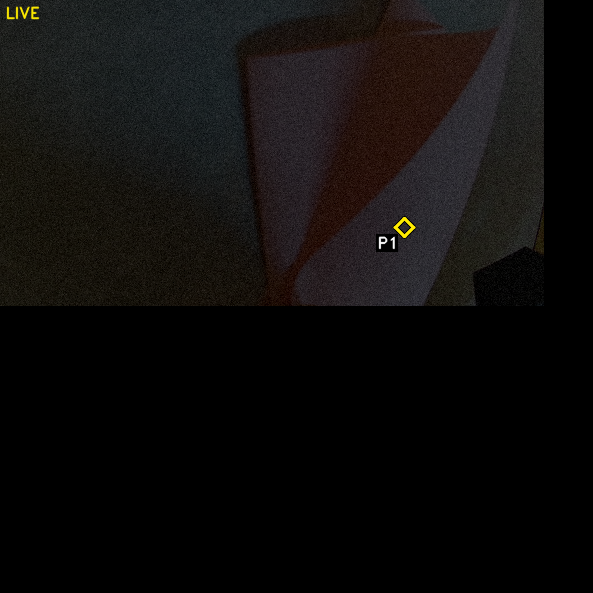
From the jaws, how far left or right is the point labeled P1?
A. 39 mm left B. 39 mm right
B. 39 mm right

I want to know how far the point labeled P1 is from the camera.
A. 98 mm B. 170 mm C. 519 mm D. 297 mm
A. 98 mm

